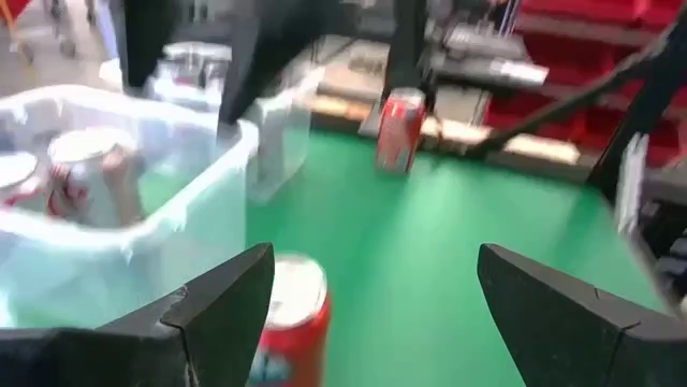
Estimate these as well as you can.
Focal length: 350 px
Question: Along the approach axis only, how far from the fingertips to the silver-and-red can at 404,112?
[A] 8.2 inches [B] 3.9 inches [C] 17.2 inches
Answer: [C]

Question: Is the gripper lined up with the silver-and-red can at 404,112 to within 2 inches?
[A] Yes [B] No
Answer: [B]

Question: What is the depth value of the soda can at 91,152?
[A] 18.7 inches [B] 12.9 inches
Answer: [B]

